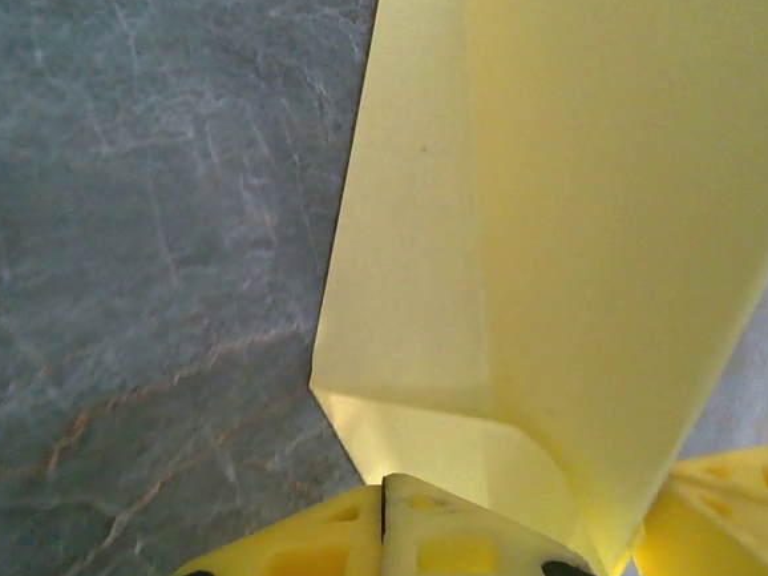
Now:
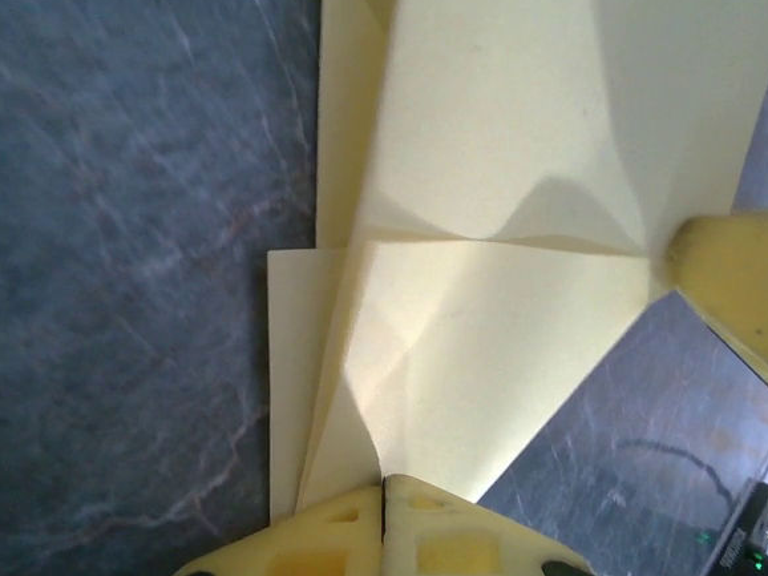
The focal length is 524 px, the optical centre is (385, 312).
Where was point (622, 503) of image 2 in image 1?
out of view
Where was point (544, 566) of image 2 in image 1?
on the gripper
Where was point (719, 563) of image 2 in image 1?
out of view
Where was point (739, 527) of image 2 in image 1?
out of view
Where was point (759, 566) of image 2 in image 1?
out of view
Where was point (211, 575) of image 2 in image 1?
on the gripper
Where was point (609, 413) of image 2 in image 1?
out of view
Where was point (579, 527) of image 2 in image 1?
out of view
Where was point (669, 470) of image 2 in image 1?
out of view
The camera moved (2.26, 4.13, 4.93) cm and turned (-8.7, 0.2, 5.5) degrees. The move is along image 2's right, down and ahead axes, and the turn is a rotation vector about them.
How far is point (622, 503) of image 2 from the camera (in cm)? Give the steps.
Same point in image 1: out of view, so can't triangulate
Depth by eye ~ 19.1 cm
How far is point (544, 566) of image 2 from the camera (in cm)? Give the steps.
Same point in image 1: it moves with the camera, so can't triangulate
Depth by eye ~ 6.2 cm
